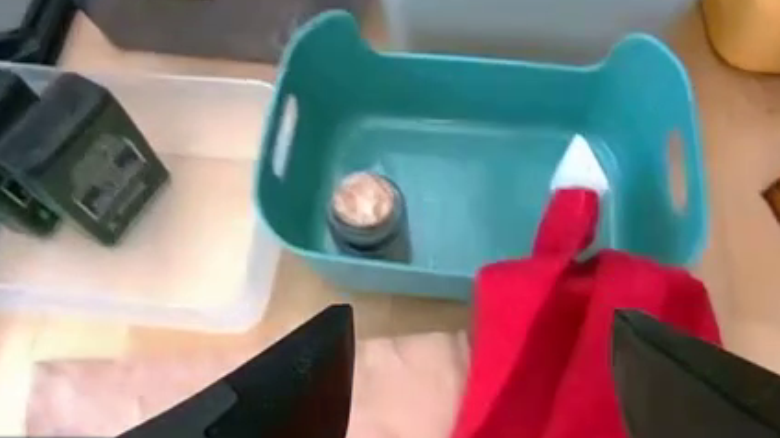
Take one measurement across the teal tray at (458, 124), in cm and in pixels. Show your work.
True span ≈ 20.8 cm
Edges: (264, 145), (703, 178)
Apparent span = √((703 − 264)² + (178 − 145)²) = 440 px
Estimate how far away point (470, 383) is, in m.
0.260
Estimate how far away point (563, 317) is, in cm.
25.3
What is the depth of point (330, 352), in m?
0.085
